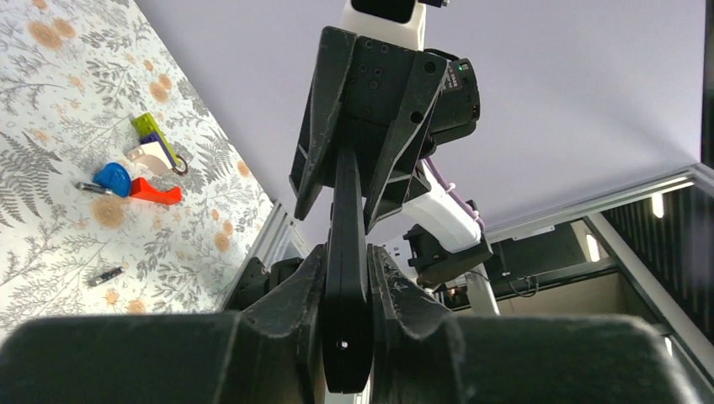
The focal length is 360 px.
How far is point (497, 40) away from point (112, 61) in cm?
69.5

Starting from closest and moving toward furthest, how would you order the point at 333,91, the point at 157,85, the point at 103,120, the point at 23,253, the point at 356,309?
the point at 356,309, the point at 333,91, the point at 23,253, the point at 103,120, the point at 157,85

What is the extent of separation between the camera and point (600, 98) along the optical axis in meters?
0.743

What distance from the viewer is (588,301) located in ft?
13.305

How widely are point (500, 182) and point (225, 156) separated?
0.639 m

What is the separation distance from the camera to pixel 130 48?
25.38 inches

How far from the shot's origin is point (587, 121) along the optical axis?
771 mm

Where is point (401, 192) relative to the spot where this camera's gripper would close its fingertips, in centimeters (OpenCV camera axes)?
(3.2, -2.8, 10.2)

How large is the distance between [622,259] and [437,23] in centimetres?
435.1

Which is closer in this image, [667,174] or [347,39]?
[347,39]

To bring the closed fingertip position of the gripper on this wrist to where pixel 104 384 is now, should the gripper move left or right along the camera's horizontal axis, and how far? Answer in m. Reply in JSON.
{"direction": "left", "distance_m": 0.019}

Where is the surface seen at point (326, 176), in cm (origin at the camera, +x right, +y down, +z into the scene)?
(-1.9, -1.7, 21.4)

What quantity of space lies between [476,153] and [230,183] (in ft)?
1.824

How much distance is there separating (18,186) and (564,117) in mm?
922

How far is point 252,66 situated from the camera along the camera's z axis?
2.531 feet

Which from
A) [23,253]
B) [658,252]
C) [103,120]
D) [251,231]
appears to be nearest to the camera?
[23,253]

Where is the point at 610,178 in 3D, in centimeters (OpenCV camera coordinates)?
(58.8, -6.5, 83.6)

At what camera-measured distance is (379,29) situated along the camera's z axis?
23.3 centimetres

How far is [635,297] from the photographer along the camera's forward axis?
3848 millimetres

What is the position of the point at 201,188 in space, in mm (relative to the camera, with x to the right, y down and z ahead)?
(-303, -33, 696)

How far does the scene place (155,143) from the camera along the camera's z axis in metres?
0.581

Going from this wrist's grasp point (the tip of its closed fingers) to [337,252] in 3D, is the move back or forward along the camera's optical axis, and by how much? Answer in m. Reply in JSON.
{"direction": "back", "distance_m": 0.043}

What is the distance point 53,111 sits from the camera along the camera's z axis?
0.479 m

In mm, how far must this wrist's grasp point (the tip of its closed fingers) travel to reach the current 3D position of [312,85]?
113

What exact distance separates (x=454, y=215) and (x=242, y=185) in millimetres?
527

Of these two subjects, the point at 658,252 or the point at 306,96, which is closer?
the point at 306,96

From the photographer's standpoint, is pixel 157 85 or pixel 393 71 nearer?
pixel 393 71
